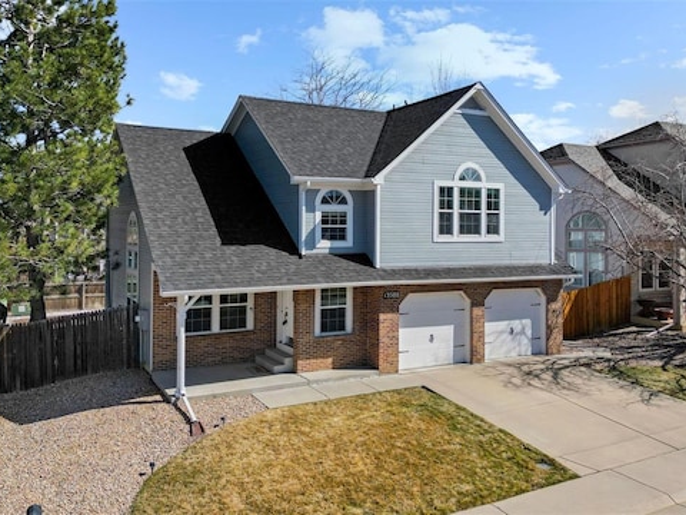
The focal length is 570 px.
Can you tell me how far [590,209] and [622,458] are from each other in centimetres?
1630

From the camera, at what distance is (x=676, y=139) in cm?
2125

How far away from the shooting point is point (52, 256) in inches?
627

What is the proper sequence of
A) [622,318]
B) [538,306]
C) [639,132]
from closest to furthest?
[538,306] < [622,318] < [639,132]

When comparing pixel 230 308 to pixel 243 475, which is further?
pixel 230 308

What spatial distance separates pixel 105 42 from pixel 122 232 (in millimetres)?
5772

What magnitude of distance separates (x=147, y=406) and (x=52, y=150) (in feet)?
25.5

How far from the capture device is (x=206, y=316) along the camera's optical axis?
623 inches

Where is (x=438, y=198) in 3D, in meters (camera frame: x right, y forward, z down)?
(2.75, 16.54, -1.72)

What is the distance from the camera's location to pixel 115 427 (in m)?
11.8

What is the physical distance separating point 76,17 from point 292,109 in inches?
264

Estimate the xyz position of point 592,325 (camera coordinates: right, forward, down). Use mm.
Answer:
(9808, 22441, 2669)

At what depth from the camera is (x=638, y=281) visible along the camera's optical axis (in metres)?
24.1

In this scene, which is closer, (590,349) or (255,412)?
(255,412)

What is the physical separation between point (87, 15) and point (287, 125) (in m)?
6.60

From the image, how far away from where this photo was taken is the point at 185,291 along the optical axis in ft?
41.6

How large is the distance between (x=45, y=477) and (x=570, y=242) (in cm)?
2236

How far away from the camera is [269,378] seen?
47.6 ft

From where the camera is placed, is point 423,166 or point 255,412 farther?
point 423,166

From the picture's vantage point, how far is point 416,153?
53.4ft

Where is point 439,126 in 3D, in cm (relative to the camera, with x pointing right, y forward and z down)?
(279, 1653, -378)

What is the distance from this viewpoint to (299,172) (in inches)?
606

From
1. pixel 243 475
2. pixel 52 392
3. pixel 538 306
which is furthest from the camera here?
pixel 538 306
